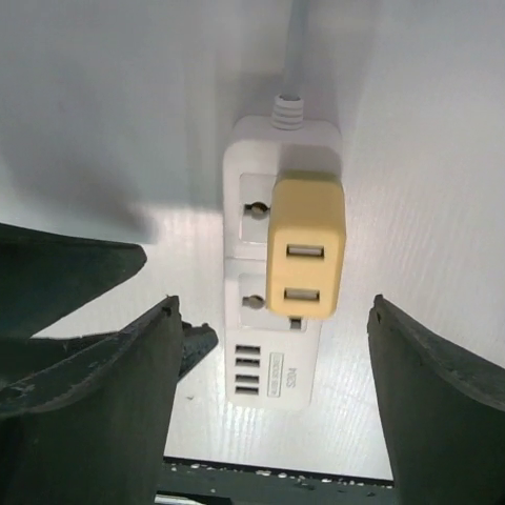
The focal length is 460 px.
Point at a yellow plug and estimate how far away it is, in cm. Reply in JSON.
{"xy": [305, 231], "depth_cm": 14.6}
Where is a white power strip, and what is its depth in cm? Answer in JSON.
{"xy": [271, 342], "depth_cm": 23.2}
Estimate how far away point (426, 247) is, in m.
0.232
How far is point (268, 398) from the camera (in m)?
0.254
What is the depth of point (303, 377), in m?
0.244
